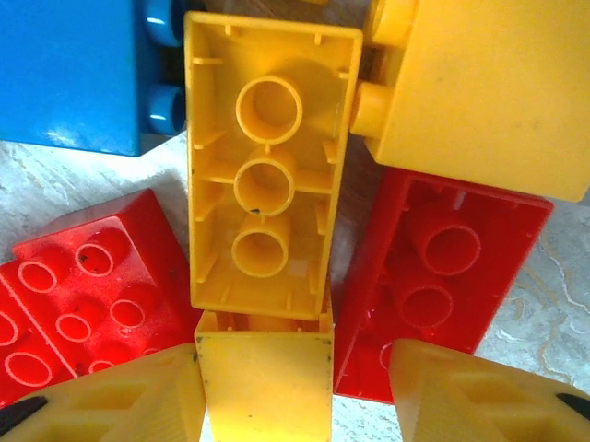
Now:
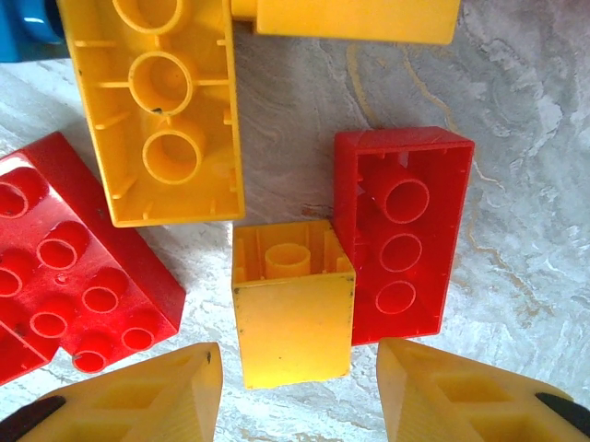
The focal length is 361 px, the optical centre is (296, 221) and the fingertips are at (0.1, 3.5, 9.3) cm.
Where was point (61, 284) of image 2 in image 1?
[124, 335]
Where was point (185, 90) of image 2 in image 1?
[286, 197]
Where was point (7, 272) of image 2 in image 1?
[81, 320]
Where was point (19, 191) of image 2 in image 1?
[109, 254]
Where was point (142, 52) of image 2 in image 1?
[252, 158]
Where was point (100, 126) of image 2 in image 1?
[200, 218]
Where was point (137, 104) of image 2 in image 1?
[238, 202]
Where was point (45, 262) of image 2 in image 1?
[116, 319]
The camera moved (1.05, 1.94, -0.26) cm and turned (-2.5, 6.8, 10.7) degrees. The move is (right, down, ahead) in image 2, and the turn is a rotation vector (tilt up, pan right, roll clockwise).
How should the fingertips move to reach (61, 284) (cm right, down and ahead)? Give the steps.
Same point in image 1: (124, 335)
Lens distortion: small
With the camera's turn undone = (124, 335) rotated by (2.5, -6.8, -10.7) degrees = (96, 360)
Parallax in y = 360 - 284 = 76 px
Pixels from centre = 360 - 221 = 139 px
Depth = (focal length * move down - pixels from centre * move ahead) / parallax = (361 * 1.94 - 139 * (-0.26)) / 76 = (700.34 - (-36.14)) / 76 = 736.48 / 76 = 9.7 cm
Right of the camera = (x - centre x) * depth / focal length = (61 - 296) * 9.7 / 361 = -6.3 cm
Down from the camera = (y - centre y) * depth / focal length = (284 - 221) * 9.7 / 361 = 1.7 cm
Offset = (right, down, depth) - fingertips = (-6.3, 1.7, 9.7) - (0.1, 3.5, 9.3) = (-6.4, -1.8, 0.4) cm
Is that point where the fingertips would close? no
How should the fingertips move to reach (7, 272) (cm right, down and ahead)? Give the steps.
Same point in image 1: (81, 320)
Lens distortion: small
With the camera's turn undone = (81, 320) rotated by (2.5, -6.8, -10.7) degrees = (45, 355)
Parallax in y = 355 - 272 = 83 px
Pixels from centre = 355 - 221 = 134 px
Depth = (focal length * move down - pixels from centre * move ahead) / parallax = (361 * 1.94 - 134 * (-0.26)) / 83 = (700.34 - (-34.84)) / 83 = 735.18 / 83 = 8.9 cm
Right of the camera = (x - centre x) * depth / focal length = (7 - 296) * 8.9 / 361 = -7.1 cm
Down from the camera = (y - centre y) * depth / focal length = (272 - 221) * 8.9 / 361 = 1.3 cm
Offset = (right, down, depth) - fingertips = (-7.1, 1.3, 8.9) - (0.1, 3.5, 9.3) = (-7.2, -2.2, -0.4) cm
Is that point where the fingertips would close? no
